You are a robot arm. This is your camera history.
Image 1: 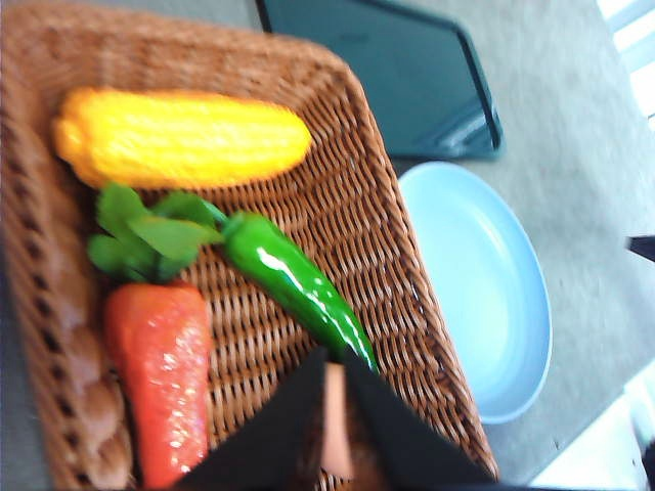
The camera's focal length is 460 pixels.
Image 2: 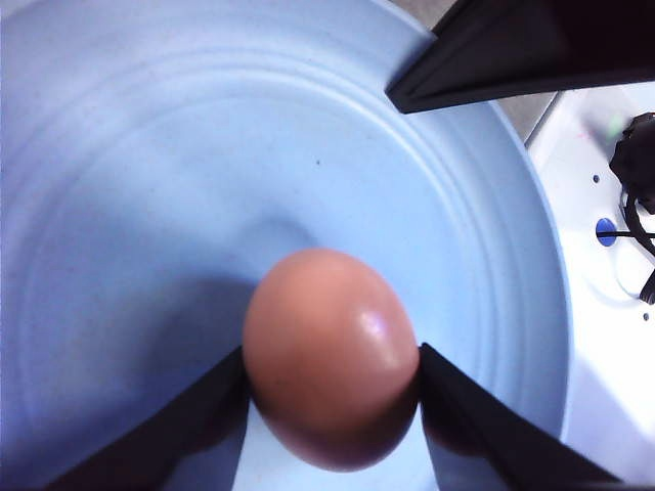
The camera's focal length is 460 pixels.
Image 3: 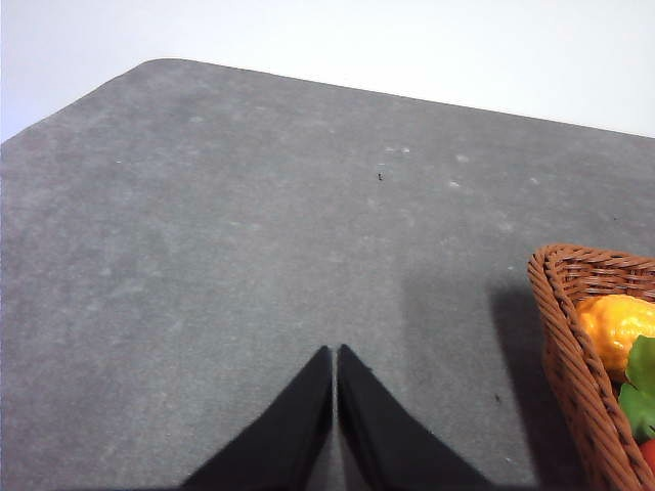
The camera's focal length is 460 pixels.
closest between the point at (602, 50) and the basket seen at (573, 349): the basket seen at (573, 349)
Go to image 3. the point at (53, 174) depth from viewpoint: 395 mm
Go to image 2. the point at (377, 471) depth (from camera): 157 mm
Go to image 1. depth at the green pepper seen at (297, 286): 242 mm
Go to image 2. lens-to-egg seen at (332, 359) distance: 139 mm
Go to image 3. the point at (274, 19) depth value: 673 mm
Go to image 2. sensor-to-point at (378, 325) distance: 145 mm
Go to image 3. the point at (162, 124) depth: 511 mm
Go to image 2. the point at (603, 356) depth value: 312 mm
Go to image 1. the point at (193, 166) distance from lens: 218 mm
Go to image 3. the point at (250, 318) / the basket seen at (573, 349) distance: 181 mm
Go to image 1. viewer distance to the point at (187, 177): 221 mm
